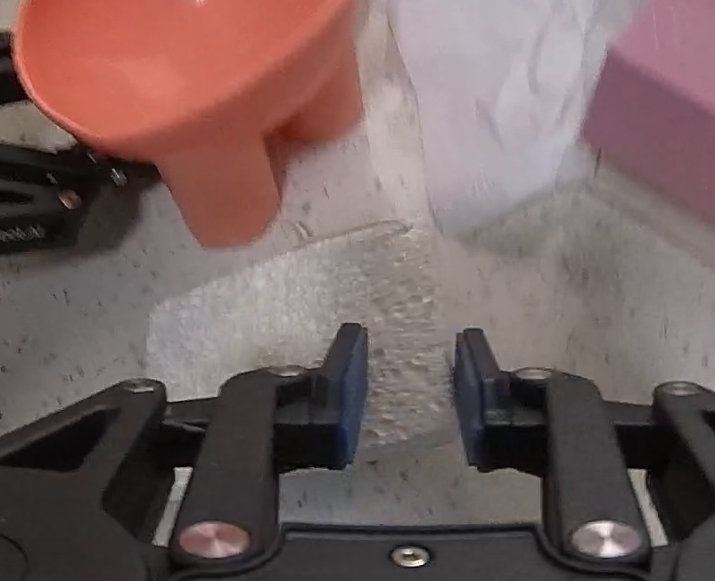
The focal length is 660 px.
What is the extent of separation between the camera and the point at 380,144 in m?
0.265

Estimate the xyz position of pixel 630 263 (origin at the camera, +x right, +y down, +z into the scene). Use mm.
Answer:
(98, -8, 226)

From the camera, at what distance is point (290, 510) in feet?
0.644

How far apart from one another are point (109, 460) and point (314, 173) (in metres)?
0.200

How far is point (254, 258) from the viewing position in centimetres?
24.4

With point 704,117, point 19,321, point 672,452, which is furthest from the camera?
point 19,321

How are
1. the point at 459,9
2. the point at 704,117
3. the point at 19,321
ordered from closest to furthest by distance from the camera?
the point at 704,117, the point at 19,321, the point at 459,9

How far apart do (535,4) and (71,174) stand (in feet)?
0.646

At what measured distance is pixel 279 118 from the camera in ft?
0.681

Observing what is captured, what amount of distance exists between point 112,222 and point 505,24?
0.183 meters

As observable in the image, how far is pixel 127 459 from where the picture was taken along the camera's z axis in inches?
2.97

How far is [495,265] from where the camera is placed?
23.2 centimetres

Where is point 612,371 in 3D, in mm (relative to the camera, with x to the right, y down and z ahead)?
(83, 28, 207)

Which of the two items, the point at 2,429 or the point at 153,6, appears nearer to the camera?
the point at 2,429

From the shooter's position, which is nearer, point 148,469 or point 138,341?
point 148,469

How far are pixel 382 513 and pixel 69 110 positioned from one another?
6.56 inches

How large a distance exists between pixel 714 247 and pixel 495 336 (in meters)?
0.086

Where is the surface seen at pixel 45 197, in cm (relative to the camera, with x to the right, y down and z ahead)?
(-10.3, -2.8, 20.1)

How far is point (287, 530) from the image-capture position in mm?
63

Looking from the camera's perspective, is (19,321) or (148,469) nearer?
(148,469)

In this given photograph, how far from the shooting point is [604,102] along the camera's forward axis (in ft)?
0.669

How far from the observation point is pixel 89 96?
0.229 m

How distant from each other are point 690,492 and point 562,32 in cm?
22.3
